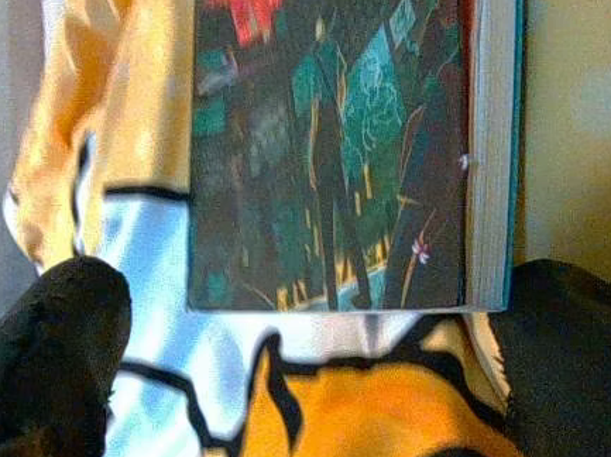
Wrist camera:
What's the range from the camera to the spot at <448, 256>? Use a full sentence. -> In this image, the depth of the spot at <448, 256> is roughly 9.8 centimetres.
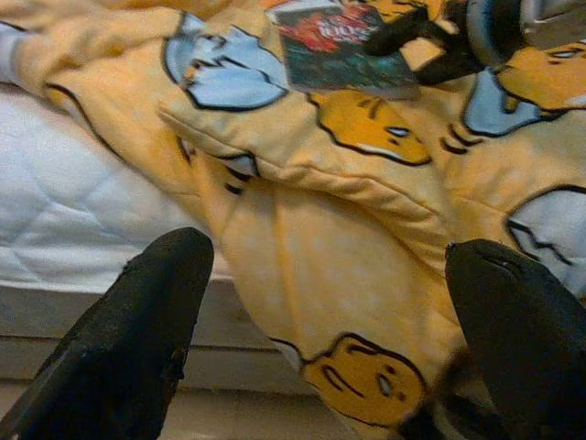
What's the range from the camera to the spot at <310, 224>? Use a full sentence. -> In this image, the depth of the spot at <310, 224> is roughly 31.1 centimetres.
